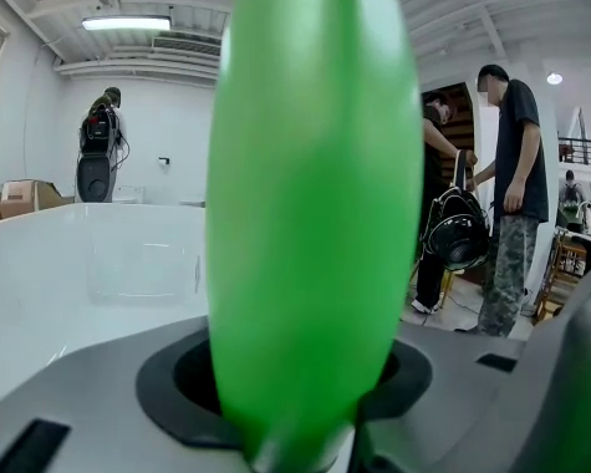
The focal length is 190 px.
> Could you check if point column 134, row 254 is closer to the camera than 460mm?
No.
> How much more distant than point column 139, row 227 is point column 123, row 91?
1043mm.
> How far back from the lens is point column 178, row 87?
2138mm.
> What's the depth of point column 335, row 110 in this frame?
101mm.
> Who is nearer to the camera, point column 154, row 270 or point column 149, row 84?
Point column 154, row 270.
> Point column 178, row 87 to point column 123, row 91, how far?
918mm.
